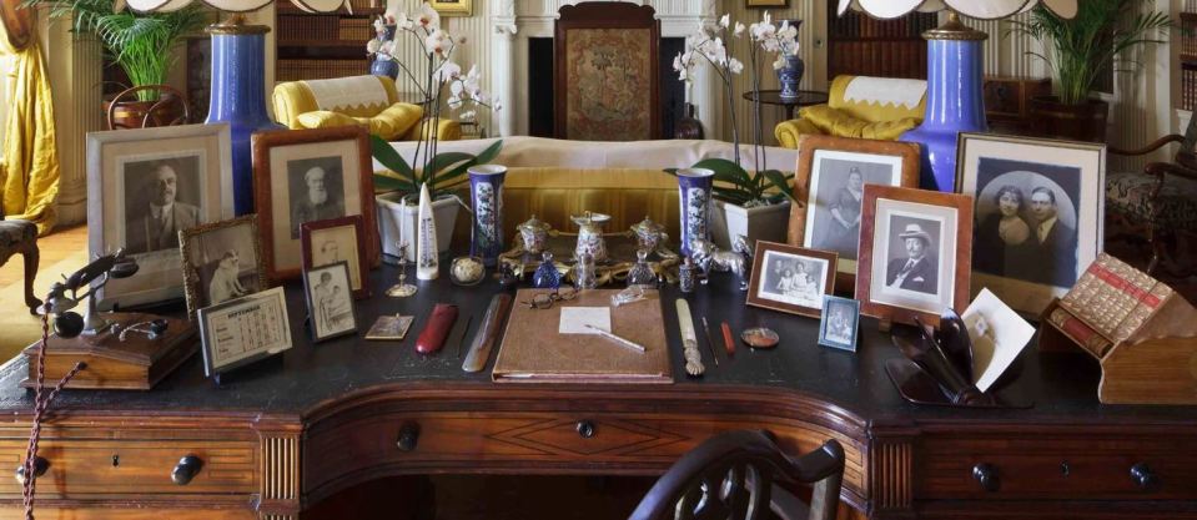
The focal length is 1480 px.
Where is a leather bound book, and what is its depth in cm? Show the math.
Location: (583, 351)
Endpoints: (499, 347), (664, 342)
Span in pixels = √((664 − 499)² + (347 − 342)²) = 165 px
Actual span ≈ 29.3 cm
Distance = focal length × actual span / span in pixels = 1480 × 29.3 / 165 = 262.8 cm
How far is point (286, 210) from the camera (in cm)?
302.9
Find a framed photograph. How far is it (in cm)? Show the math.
Location: (154, 201)
Endpoints: (111, 307), (186, 125)
Span in pixels = √((186 − 111)² + (307 − 125)²) = 197 px
Actual span ≈ 38.1 cm
Distance = focal length × actual span / span in pixels = 1480 × 38.1 / 197 = 286.2 cm
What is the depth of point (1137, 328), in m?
2.469
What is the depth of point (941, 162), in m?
3.032
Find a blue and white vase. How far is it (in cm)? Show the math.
Location: (487, 211)
Endpoints: (487, 165), (487, 266)
Span in pixels = 266 − 165 = 101 px
Actual span ≈ 22.1 cm
Distance = focal length × actual span / span in pixels = 1480 × 22.1 / 101 = 323.8 cm
